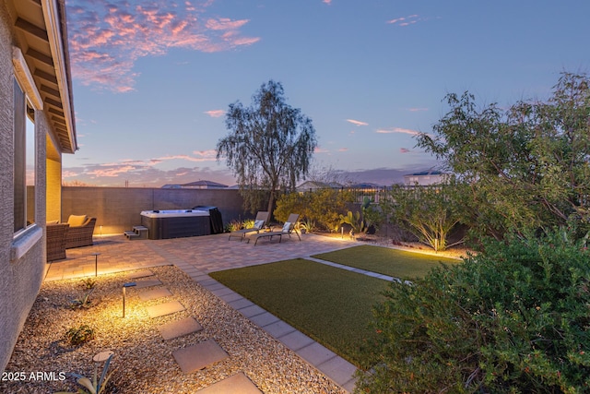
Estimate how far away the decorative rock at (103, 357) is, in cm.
273.4
